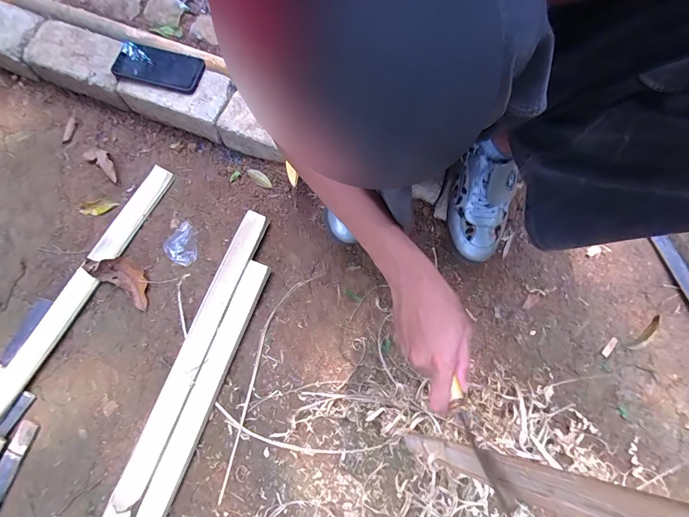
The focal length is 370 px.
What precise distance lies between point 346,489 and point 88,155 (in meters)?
0.771

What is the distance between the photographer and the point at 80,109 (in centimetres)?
76.3

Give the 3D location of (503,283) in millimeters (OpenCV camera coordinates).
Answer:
(279, 44, 642)

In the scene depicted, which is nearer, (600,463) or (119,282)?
(600,463)

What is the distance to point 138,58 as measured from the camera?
27.42 inches

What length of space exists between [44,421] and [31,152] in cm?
50.7

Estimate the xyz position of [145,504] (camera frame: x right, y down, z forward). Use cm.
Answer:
(-29.2, 36.2, 53.8)

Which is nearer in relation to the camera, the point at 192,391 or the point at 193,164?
the point at 192,391

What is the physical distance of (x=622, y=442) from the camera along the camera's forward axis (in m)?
0.582

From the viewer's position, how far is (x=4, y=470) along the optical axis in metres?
0.562

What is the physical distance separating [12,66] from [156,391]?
2.460ft

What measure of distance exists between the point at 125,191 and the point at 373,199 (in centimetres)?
56.5

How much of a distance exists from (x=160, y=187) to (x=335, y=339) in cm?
44.2

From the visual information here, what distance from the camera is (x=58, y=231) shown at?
2.220 feet

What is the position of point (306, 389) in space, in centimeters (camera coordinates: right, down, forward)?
(-6.1, 21.3, 59.6)

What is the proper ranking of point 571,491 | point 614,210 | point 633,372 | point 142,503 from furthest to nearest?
point 633,372, point 142,503, point 614,210, point 571,491

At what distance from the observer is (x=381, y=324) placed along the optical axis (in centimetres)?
62.1

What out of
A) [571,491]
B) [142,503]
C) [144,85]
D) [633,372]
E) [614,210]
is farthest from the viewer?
[144,85]

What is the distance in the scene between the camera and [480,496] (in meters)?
0.537

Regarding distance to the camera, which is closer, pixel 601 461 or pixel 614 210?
pixel 614 210

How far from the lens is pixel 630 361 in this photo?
0.621 meters

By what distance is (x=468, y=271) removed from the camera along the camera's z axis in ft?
2.106

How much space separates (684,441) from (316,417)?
58.9 centimetres
